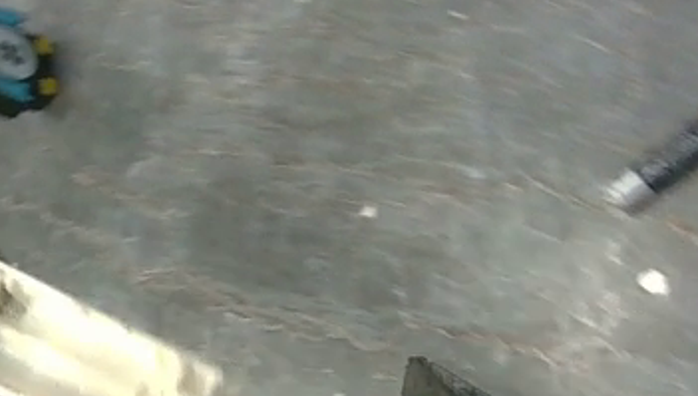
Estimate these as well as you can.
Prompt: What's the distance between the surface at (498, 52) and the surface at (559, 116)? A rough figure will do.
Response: 0.03 m

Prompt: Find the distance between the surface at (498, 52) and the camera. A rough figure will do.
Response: 0.30 m

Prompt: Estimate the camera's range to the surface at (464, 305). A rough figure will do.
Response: 0.29 m

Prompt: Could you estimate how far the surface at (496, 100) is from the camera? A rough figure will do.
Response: 0.30 m

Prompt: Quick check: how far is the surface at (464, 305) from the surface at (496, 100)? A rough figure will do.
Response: 0.07 m

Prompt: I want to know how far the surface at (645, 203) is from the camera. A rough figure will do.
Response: 0.27 m

